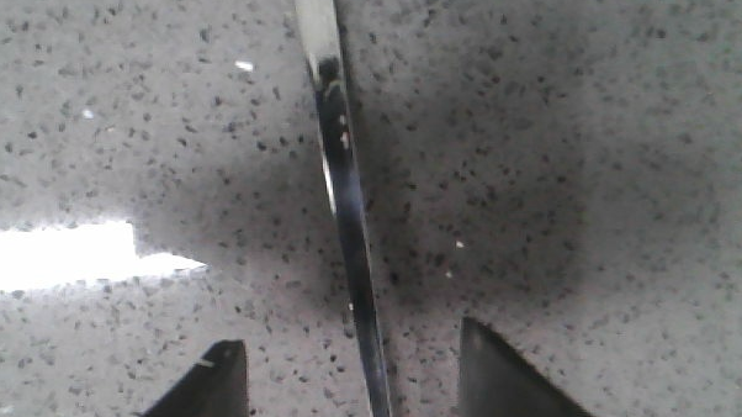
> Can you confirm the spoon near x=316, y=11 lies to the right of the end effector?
No.
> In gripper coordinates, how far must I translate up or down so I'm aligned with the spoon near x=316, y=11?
Shift 6.6 centimeters up.
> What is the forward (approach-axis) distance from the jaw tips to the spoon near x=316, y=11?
5.2 centimeters or so.
